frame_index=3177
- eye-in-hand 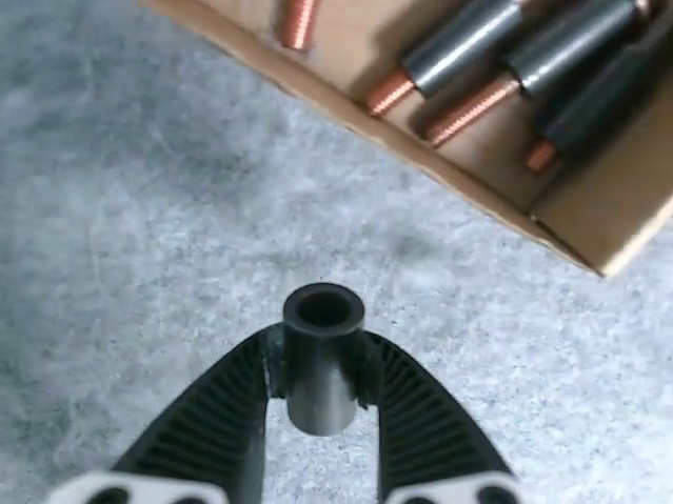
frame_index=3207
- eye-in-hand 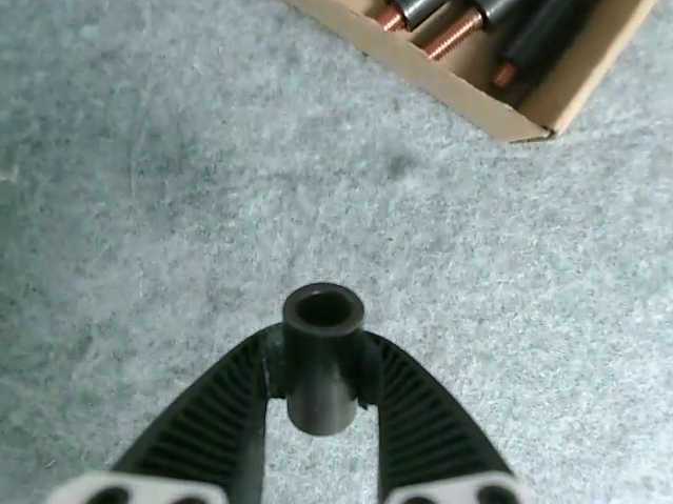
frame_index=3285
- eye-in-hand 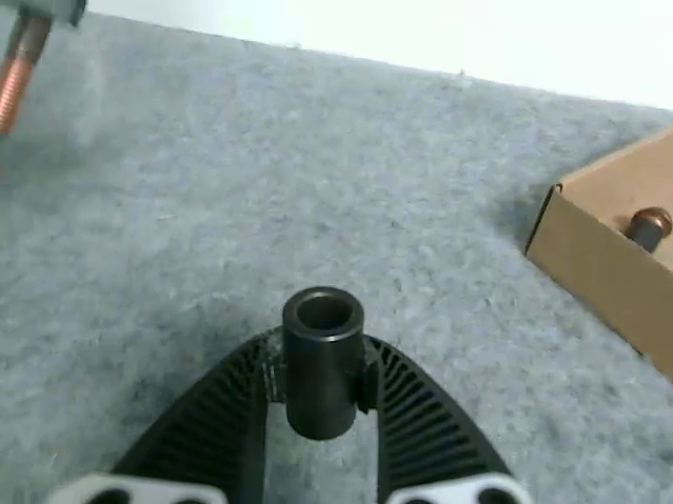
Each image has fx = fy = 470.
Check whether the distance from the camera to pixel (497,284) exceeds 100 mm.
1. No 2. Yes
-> 2.
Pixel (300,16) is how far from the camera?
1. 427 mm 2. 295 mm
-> 1.
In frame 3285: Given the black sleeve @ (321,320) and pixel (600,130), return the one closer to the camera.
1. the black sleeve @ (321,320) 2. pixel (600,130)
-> 1.
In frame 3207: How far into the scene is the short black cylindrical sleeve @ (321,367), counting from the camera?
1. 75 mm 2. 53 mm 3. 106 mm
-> 3.
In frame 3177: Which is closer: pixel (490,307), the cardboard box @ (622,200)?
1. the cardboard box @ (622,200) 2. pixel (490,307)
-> 1.
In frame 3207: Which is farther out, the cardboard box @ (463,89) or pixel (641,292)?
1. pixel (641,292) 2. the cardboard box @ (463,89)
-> 1.
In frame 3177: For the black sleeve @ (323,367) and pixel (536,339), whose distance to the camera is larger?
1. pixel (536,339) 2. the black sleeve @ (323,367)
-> 1.
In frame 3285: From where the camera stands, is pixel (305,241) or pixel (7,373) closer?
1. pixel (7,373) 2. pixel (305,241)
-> 1.
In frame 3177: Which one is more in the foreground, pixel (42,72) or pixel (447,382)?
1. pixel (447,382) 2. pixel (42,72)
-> 2.
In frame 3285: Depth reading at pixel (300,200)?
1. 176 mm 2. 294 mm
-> 2.
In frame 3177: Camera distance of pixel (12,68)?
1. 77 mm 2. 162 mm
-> 2.
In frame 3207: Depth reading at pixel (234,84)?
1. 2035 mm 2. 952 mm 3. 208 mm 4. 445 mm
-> 3.
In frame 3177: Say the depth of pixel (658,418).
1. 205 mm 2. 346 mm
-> 1.
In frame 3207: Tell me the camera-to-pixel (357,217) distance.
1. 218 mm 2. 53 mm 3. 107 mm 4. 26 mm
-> 1.
